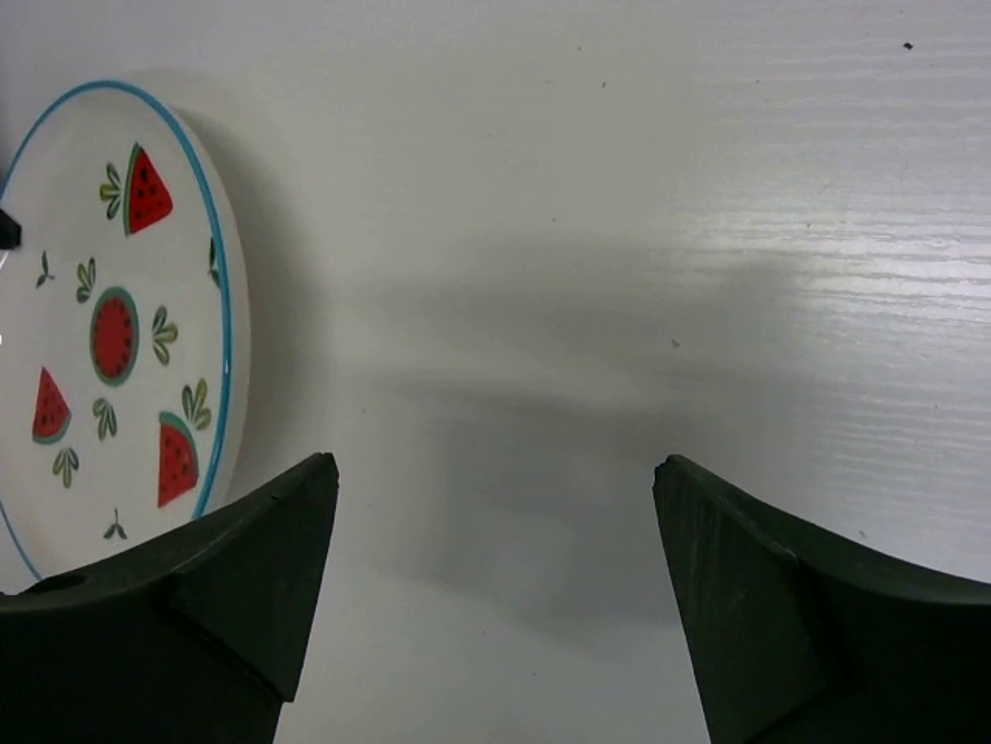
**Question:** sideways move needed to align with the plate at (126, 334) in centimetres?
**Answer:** Approximately 16.4 cm left.

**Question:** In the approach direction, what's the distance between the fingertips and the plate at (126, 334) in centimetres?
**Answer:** 11.0 cm from the fingertips.

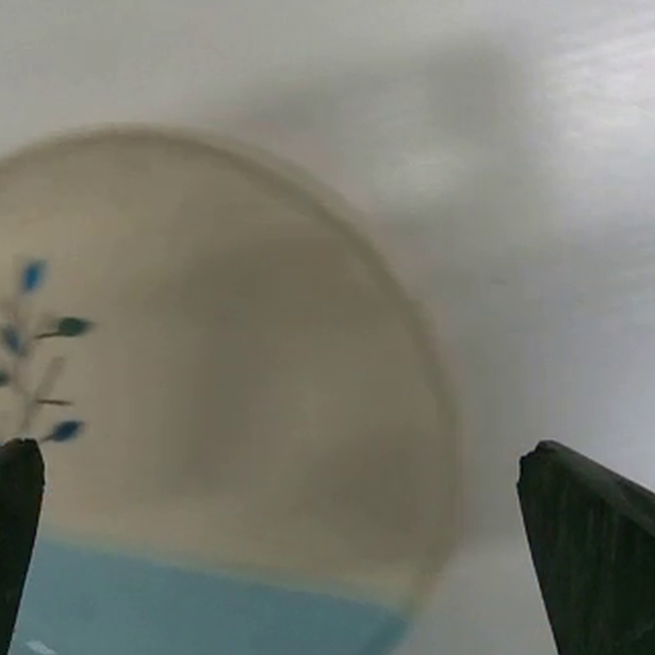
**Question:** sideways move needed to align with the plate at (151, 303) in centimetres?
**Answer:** Approximately 4.2 cm left.

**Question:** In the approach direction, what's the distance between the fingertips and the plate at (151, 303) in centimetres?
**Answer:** 9.3 cm from the fingertips.

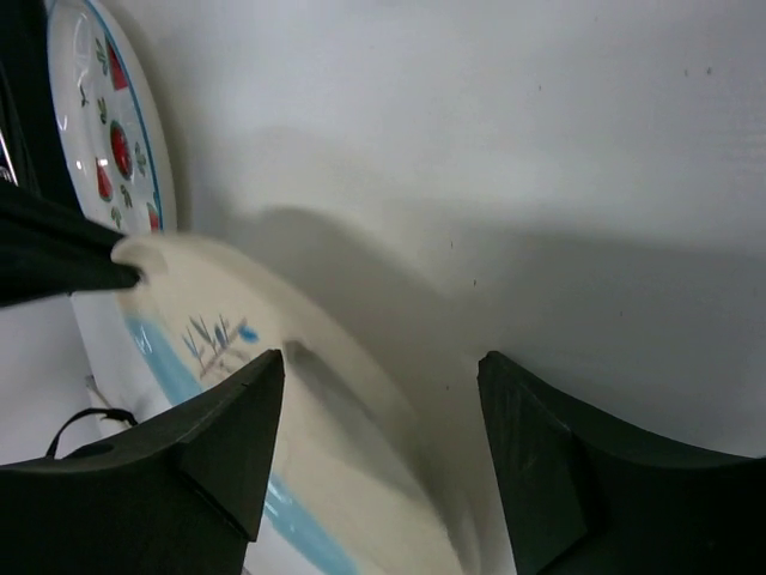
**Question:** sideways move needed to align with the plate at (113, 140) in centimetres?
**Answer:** Approximately 19.0 cm left.

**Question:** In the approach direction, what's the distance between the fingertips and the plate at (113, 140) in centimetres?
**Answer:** 21.4 cm from the fingertips.

